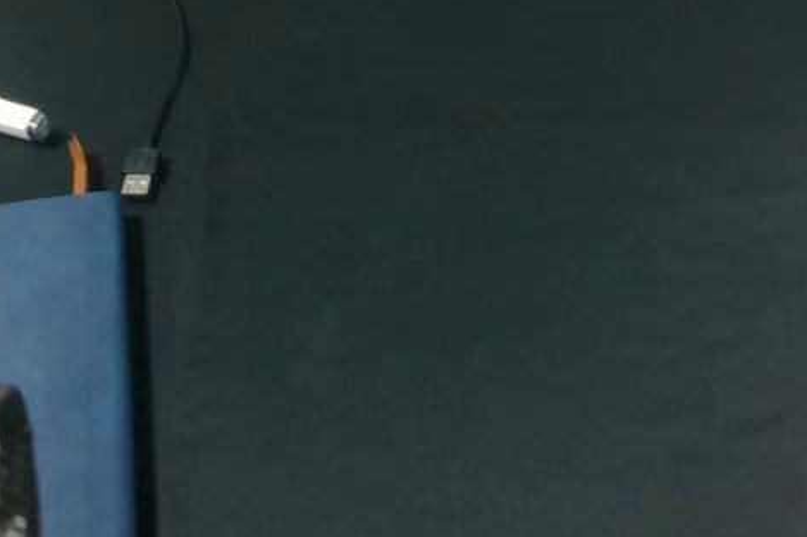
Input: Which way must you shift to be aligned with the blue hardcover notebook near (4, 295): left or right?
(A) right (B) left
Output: B
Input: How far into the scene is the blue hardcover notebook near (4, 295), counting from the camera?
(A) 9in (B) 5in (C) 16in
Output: C
